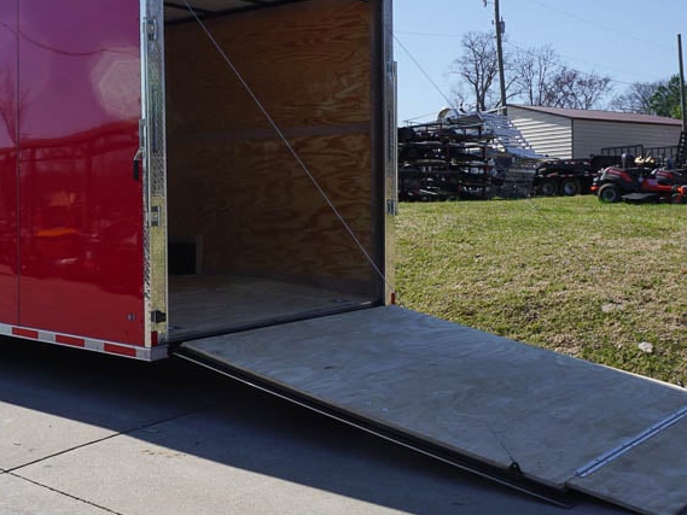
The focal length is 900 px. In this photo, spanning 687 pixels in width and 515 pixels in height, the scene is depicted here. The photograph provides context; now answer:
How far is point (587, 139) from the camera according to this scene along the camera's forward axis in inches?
1536

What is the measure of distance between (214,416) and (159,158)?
6.38ft

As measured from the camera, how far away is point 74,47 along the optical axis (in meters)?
6.17

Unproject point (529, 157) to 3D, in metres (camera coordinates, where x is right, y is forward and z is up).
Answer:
(5.80, 28.96, 3.18)

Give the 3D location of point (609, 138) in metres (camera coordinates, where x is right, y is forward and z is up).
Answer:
(11.42, 40.22, 5.22)

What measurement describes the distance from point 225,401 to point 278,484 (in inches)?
75.6

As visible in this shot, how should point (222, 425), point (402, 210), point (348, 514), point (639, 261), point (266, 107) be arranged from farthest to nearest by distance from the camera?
1. point (402, 210)
2. point (639, 261)
3. point (266, 107)
4. point (222, 425)
5. point (348, 514)

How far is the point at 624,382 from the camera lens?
6603 millimetres

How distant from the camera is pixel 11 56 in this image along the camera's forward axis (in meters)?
6.62

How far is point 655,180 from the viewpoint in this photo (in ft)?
67.4

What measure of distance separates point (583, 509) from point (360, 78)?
4413 mm

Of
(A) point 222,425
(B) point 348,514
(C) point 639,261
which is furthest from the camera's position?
(C) point 639,261

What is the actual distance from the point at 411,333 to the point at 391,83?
2.23 meters

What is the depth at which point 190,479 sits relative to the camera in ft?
16.8

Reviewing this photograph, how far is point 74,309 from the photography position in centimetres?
633

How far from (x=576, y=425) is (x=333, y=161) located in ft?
11.7

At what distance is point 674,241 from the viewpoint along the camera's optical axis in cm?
1162

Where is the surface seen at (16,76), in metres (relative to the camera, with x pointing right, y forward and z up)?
(-2.50, 6.59, 1.38)

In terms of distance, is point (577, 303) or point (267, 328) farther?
point (577, 303)

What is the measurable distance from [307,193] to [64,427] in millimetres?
3507

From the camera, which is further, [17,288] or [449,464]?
[17,288]

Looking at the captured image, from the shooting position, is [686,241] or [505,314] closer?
[505,314]

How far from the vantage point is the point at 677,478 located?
5153 mm
